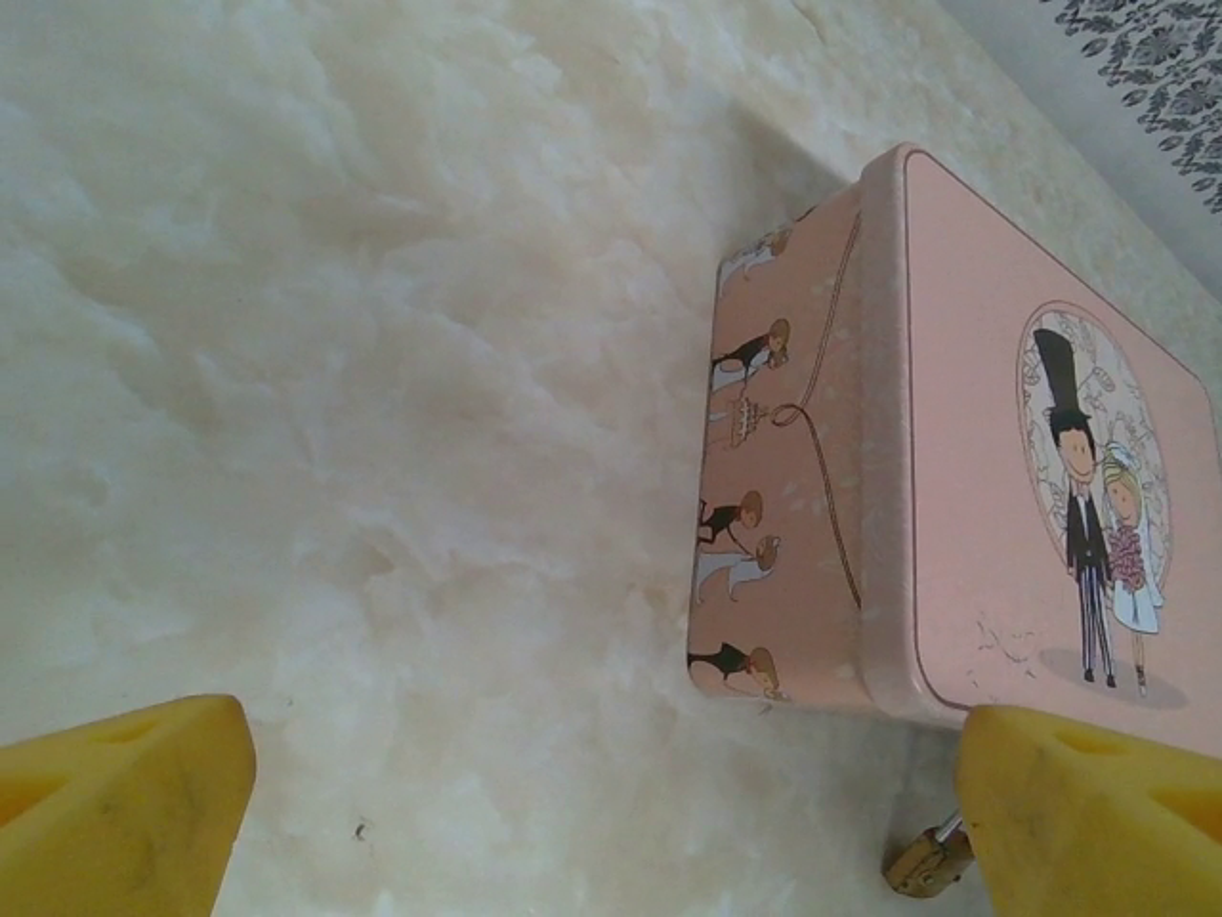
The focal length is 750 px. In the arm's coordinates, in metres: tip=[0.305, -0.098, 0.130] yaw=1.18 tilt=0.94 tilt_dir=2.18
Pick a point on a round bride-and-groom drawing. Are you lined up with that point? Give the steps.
Round bride-and-groom drawing: at (1083, 415)
Spot straight below the gripper: (320, 711)
Gap right in the image ≈ 0.230 m
Gap up in the image ≈ 0.102 m
Image right, in the arm's axes = (cos(yaw), sin(yaw)) = (cos(1.18), sin(1.18)) = (0.381, 0.925)
Image up, in the arm's axes = (-sin(yaw), cos(yaw)) = (-0.925, 0.381)
Move = gap right * image right + gap up * image up = 0.230 * (0.381, 0.925) + 0.102 * (-0.925, 0.381) = (-0.007, 0.252) m
Target = tip + move = (0.305, -0.098) + (-0.007, 0.252) = (0.298, 0.154) m
Distance to move = sqrt((-0.007)^2 + 0.252^2) = 0.252 m
Lined up (within 0.02 m)? 0.252 >= 0.02, so no
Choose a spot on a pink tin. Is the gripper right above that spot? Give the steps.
Pink tin: at (961, 482)
Spot straight below the gripper: (320, 711)
Gap right in the image ≈ 0.146 m
Gap up in the image ≈ 0.063 m
Image right, in the arm's axes = (cos(yaw), sin(yaw)) = (cos(1.18), sin(1.18)) = (0.381, 0.925)
Image up, in the arm's axes = (-sin(yaw), cos(yaw)) = (-0.925, 0.381)
Move = gap right * image right + gap up * image up = 0.146 * (0.381, 0.925) + 0.063 * (-0.925, 0.381) = (-0.003, 0.159) m
Target = tip + move = (0.305, -0.098) + (-0.003, 0.159) = (0.302, 0.061) m
Distance to move = sqrt((-0.003)^2 + 0.159^2) = 0.159 m
Lined up (within 0.02 m)? 0.159 >= 0.02, so no
